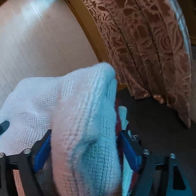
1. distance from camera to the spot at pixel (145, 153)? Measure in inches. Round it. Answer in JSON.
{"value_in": 3}
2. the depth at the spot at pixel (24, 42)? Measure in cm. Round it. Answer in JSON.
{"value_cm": 79}
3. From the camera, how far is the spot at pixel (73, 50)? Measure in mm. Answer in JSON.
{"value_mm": 1074}
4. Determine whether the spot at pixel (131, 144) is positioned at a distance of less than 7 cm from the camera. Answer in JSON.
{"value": false}
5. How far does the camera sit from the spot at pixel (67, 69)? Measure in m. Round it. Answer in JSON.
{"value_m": 1.17}
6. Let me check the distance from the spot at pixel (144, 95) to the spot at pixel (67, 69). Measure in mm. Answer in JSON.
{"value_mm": 966}
